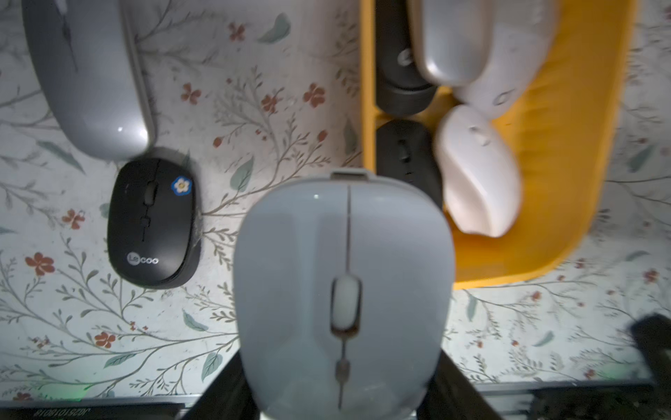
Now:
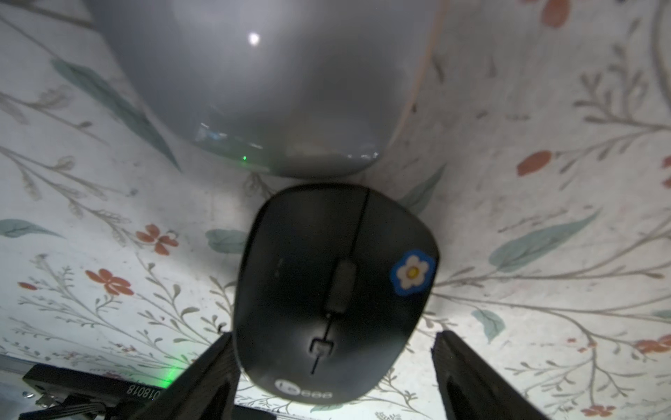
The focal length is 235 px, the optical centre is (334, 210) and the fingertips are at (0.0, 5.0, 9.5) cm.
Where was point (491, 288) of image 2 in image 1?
[242, 203]
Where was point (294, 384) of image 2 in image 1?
[136, 253]
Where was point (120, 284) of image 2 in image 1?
[46, 263]
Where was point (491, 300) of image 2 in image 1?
[247, 211]
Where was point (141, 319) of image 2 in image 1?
[58, 297]
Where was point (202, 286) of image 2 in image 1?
[99, 247]
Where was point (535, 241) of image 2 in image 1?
[242, 173]
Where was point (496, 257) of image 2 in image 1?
[232, 185]
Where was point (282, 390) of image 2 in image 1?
[130, 262]
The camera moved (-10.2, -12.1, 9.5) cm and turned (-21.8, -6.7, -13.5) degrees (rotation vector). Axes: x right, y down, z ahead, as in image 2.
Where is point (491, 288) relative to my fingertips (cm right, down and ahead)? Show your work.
Same point in image 1: (242, 203)
Lens distortion: small
With the camera's turn undone = (242, 203) rotated by (21.8, 6.7, 13.5) degrees = (280, 90)
Shift in x = 280 - 491 = -211 px
Pixels from centre = 280 - 334 = -54 px
Depth = (focal length · move right - pixels from centre · move ahead) / shift = (235 · (-10.2) - (-54) · 9.5) / (-211) = (-2397 - (-513)) / (-211) = -1884 / (-211) = 8.9 cm
Right of the camera ≈ 6.0 cm
Down from the camera ≈ 2.8 cm
Offset = (right, down, depth) - fingertips = (6.0, 2.8, 8.9) - (0.0, 5.0, 9.5) = (6.0, -2.2, -0.6) cm
Between the fingers? no
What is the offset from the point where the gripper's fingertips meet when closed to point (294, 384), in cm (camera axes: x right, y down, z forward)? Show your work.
Same point in image 1: (136, 253)
Lens distortion: small
With the camera's turn undone = (136, 253) rotated by (21.8, 6.7, 13.5) degrees = (178, 121)
Shift in y = 121 - 384 = -263 px
Pixels from centre = 121 - 210 = -89 px
Depth = (focal length · move down - pixels from centre · move ahead) / shift = (235 · (-12.1) - (-89) · 9.5) / (-263) = (-2843.5 - (-845.5)) / (-263) = -1998 / (-263) = 7.6 cm
Right of the camera ≈ -1.3 cm
Down from the camera ≈ 5.3 cm
Offset = (right, down, depth) - fingertips = (-1.3, 5.3, 7.6) - (0.0, 5.0, 9.5) = (-1.3, 0.3, -1.9) cm
Between the fingers? yes
